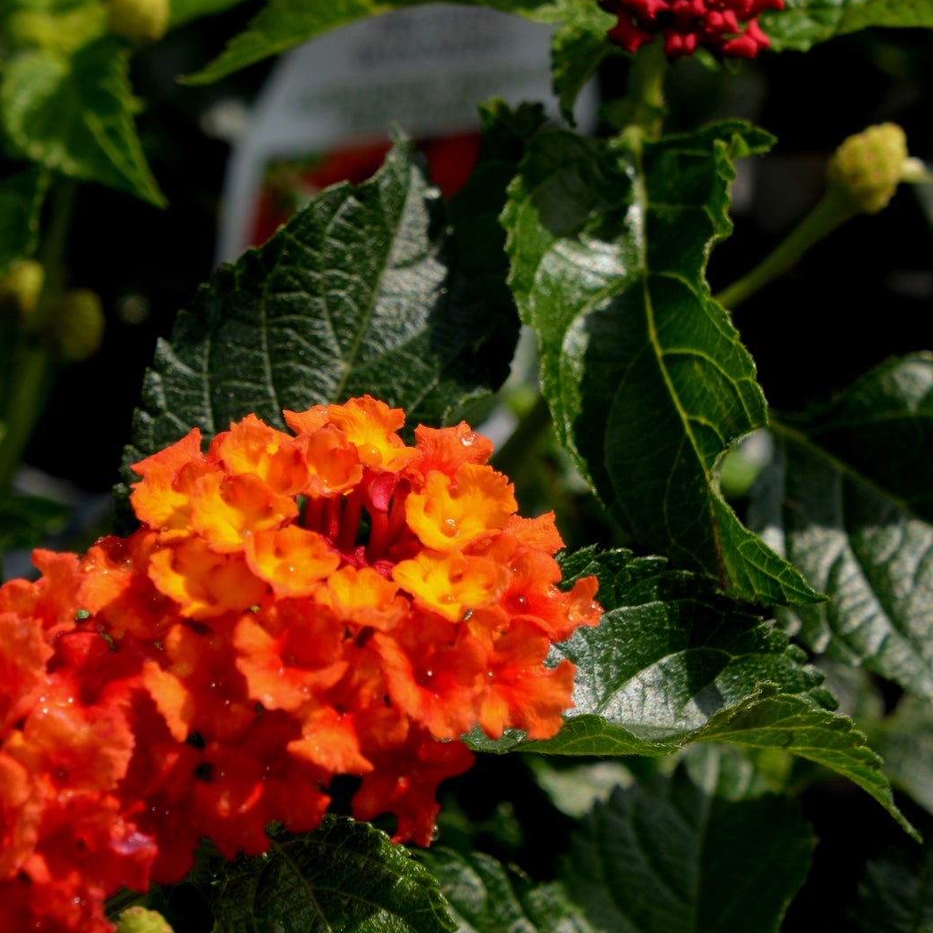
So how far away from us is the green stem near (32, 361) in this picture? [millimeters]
313mm
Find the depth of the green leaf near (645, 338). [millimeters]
229mm
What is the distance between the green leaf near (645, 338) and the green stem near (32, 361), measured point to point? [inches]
4.3in
